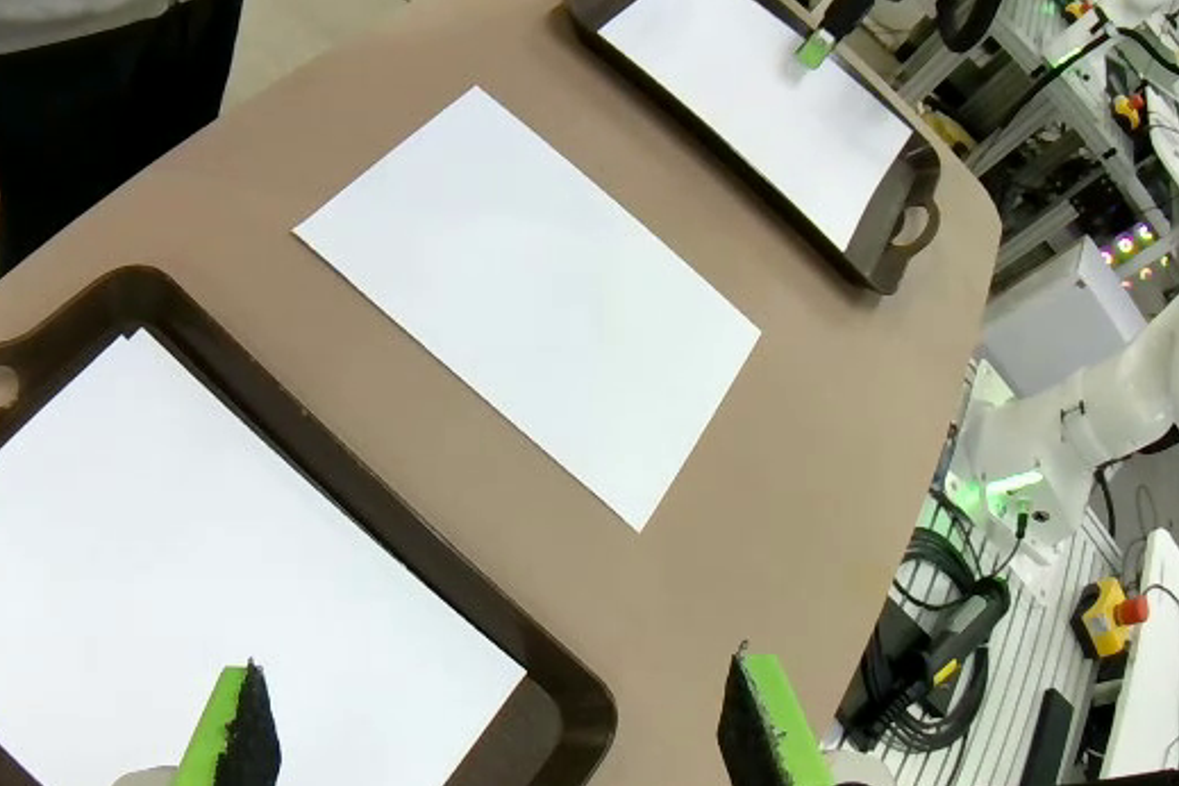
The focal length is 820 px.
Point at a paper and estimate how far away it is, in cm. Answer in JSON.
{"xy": [487, 246], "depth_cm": 55.2}
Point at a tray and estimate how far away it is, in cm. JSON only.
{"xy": [537, 753], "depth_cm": 43.8}
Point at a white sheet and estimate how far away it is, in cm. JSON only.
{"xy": [809, 128], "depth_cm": 73.4}
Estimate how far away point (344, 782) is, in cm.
39.7
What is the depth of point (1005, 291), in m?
2.017
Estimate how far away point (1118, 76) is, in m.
1.791
